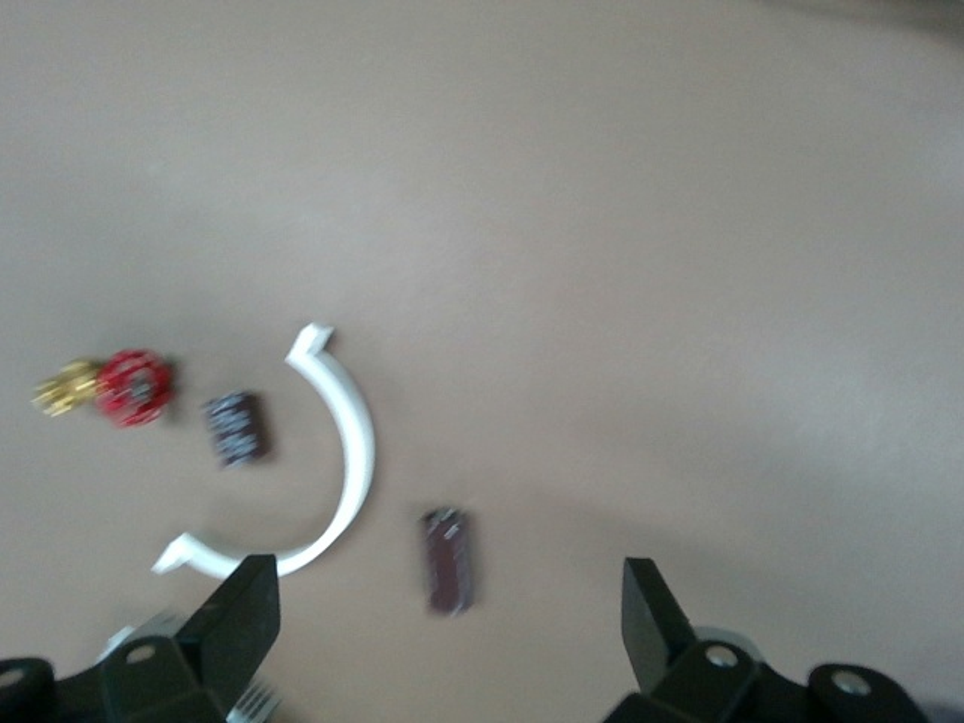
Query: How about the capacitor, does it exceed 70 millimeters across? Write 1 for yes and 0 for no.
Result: 0
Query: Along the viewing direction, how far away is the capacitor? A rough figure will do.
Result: 375 millimeters, roughly.
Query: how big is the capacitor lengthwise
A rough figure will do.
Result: Somewhere around 68 millimeters.
